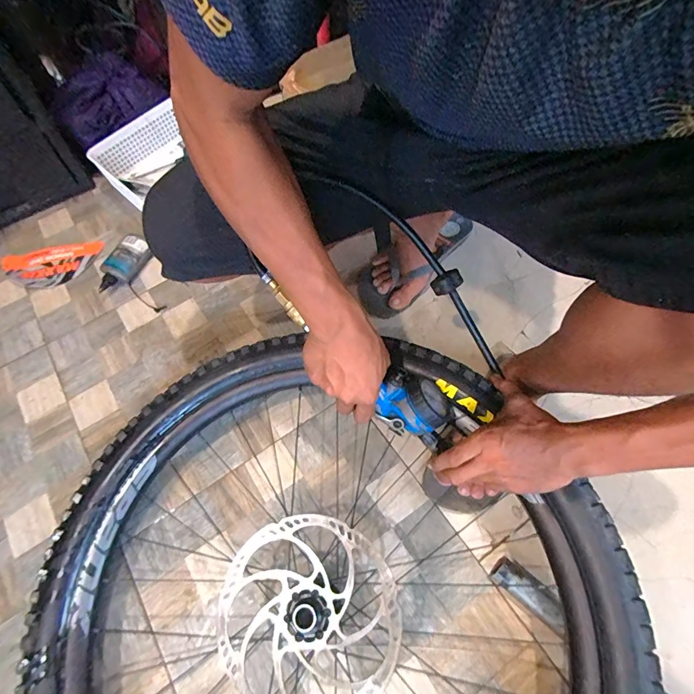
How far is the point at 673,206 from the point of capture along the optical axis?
0.231 metres

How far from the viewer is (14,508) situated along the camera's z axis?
1.905 ft

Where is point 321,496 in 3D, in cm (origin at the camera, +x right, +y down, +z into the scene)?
(-3.7, 21.8, 57.4)

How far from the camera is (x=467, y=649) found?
18.83 inches

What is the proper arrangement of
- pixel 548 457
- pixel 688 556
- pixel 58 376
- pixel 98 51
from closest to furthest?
pixel 548 457
pixel 688 556
pixel 58 376
pixel 98 51

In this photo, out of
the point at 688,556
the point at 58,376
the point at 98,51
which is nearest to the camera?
the point at 688,556

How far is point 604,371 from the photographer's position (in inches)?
13.88

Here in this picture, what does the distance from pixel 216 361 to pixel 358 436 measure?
24.2 centimetres

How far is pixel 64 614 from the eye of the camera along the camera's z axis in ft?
1.504

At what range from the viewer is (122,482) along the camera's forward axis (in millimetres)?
527

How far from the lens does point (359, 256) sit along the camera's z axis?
756 mm

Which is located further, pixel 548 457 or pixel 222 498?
pixel 222 498

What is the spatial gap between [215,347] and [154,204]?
285mm

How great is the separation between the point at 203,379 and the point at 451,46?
0.478m

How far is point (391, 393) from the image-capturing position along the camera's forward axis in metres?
0.475

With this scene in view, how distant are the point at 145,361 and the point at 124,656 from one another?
0.426m

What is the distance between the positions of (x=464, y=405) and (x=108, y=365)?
60.1 centimetres

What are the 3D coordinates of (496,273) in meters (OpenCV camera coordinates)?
(0.279, -0.137, 0.752)

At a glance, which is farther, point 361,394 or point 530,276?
point 530,276

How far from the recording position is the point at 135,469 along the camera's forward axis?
1.756 feet

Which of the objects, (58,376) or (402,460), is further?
(58,376)

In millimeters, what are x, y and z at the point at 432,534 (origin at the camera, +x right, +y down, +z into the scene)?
(119, 260, 546)

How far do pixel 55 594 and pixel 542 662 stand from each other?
23.32 inches
